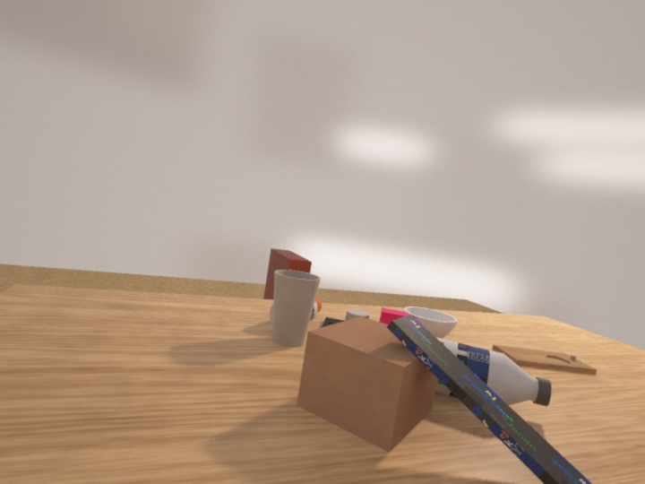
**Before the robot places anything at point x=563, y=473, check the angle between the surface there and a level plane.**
28°

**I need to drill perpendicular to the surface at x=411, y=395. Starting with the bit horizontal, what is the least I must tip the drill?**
0°

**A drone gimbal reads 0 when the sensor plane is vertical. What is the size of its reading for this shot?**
4°

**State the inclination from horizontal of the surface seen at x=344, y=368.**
90°

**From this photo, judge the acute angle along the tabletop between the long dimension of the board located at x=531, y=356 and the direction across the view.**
6°

